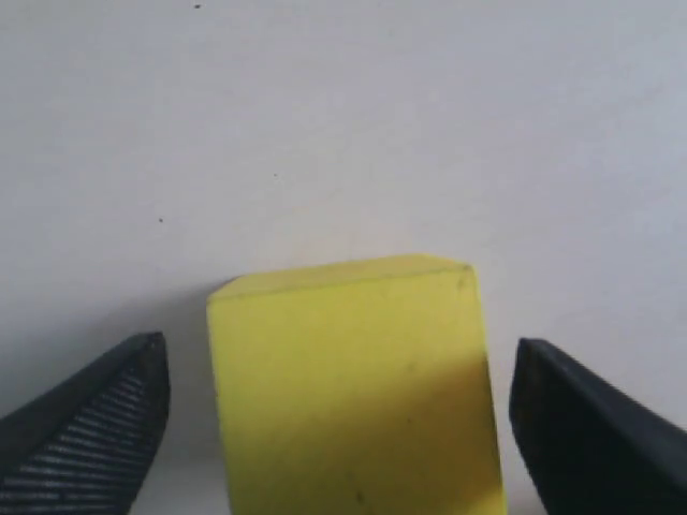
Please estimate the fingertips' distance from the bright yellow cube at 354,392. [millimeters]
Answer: Distance is 9 mm.
